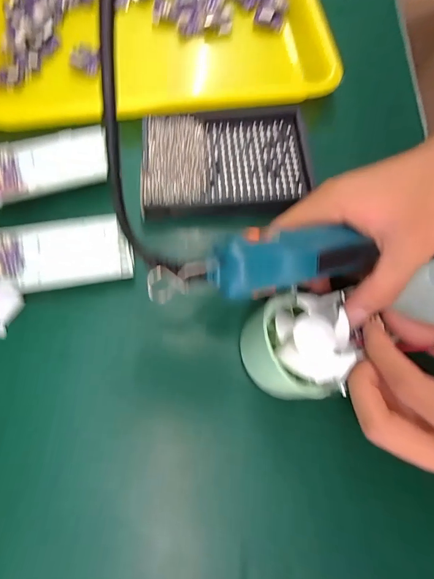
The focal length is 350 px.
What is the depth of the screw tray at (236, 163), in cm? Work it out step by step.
Endpoints: (140, 167), (307, 160)
True size ≈ 13.9 cm
Apparent size = sqrt((307 - 140)^2 + (167 - 160)^2) = 167 px
Distance = focal length * true size / apparent size = 350 * 13.9 / 167 = 29.1 cm
